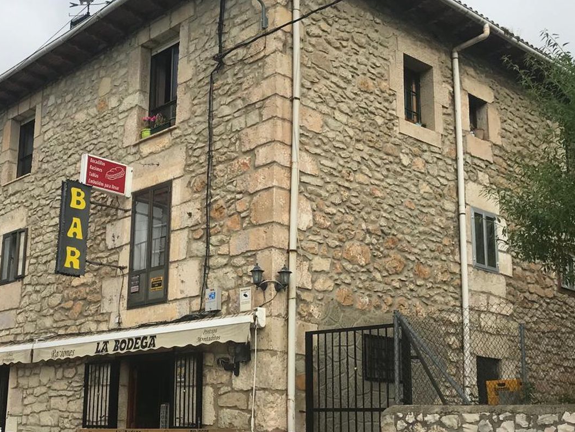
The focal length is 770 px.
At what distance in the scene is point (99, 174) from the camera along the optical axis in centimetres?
1060

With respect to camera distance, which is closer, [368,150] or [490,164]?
[368,150]

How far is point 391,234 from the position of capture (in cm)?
1051

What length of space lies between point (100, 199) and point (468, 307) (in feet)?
18.3

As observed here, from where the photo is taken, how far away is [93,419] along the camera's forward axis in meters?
10.3

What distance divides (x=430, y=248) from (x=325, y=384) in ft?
10.2

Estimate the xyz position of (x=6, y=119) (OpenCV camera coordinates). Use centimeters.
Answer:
(-525, -181, 1397)

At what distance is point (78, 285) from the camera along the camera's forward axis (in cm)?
1124

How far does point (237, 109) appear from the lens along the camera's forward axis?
9685 mm

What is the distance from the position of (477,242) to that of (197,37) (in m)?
5.19

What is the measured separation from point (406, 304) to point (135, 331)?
145 inches

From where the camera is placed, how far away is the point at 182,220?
393 inches

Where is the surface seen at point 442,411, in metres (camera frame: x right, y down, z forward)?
(1.32, 1.68, 6.68)

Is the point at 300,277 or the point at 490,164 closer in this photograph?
the point at 300,277

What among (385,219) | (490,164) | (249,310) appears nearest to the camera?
(249,310)

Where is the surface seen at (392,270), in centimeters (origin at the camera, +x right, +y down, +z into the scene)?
(138, 73, 1039)

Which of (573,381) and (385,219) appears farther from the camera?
(573,381)

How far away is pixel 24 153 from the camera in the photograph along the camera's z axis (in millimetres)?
13911

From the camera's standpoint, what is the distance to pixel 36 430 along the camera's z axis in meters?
11.3

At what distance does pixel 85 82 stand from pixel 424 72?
17.6ft

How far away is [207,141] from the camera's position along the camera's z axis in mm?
9992

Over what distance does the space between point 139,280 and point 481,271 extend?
5128 mm

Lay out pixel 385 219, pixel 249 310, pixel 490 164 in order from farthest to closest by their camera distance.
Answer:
pixel 490 164
pixel 385 219
pixel 249 310
